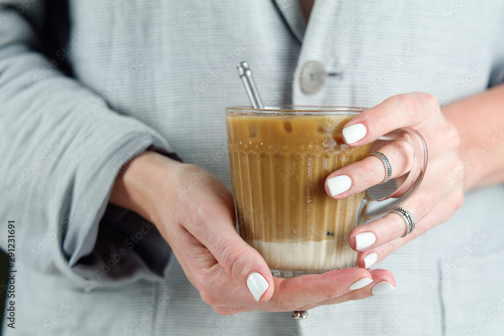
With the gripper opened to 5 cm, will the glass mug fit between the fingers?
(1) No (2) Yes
(1)
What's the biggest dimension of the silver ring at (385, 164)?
1.7 cm.
